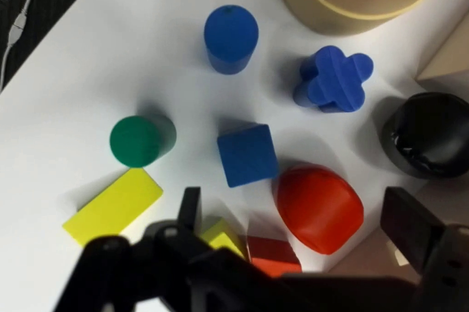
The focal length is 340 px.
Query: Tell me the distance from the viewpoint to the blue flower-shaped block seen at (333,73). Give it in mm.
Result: 202
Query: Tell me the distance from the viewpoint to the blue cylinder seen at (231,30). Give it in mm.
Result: 177
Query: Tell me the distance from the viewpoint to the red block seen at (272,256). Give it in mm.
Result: 224
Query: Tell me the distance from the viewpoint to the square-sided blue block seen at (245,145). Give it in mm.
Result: 188
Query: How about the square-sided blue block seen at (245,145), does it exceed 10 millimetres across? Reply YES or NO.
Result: YES
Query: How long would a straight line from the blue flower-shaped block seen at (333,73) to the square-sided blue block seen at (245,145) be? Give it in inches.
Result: 3
